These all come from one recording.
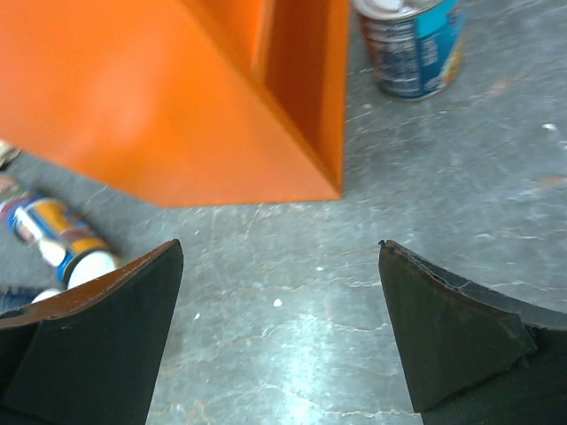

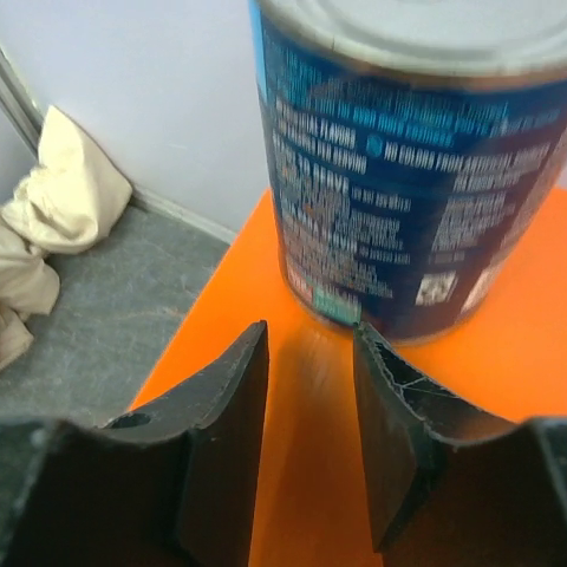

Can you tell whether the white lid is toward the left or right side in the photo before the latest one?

left

